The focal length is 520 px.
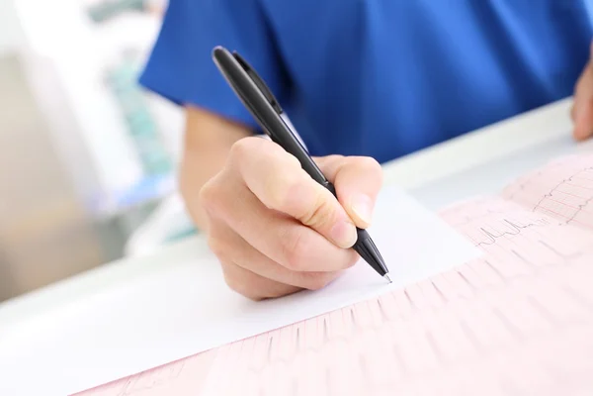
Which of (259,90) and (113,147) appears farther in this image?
(113,147)

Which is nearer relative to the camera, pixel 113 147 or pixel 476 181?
pixel 476 181

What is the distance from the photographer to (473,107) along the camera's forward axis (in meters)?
0.49

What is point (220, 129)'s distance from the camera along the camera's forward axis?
525 mm

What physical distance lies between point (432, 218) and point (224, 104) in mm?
284

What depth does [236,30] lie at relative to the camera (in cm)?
51

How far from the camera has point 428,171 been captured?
1.33 ft

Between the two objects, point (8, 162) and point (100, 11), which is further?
point (100, 11)

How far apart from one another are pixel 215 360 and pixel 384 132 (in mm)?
326

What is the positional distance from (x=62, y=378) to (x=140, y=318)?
6cm

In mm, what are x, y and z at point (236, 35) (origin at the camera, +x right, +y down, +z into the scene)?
(-59, -160, 511)

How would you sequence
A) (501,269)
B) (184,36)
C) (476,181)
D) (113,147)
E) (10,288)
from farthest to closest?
(113,147) > (10,288) > (184,36) > (476,181) > (501,269)

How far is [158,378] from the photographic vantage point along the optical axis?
0.75 ft

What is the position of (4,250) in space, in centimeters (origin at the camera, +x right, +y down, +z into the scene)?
(-64, 12, 114)

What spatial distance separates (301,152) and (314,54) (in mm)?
272

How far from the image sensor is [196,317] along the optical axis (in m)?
0.28

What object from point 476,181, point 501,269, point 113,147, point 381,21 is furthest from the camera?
point 113,147

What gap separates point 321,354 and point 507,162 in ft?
0.78

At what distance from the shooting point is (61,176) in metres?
1.25

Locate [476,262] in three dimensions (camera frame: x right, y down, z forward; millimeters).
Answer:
(81, 29, 233)

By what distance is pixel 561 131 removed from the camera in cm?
40

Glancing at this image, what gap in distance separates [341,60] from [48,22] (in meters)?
1.09

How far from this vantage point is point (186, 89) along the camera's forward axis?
0.55 meters
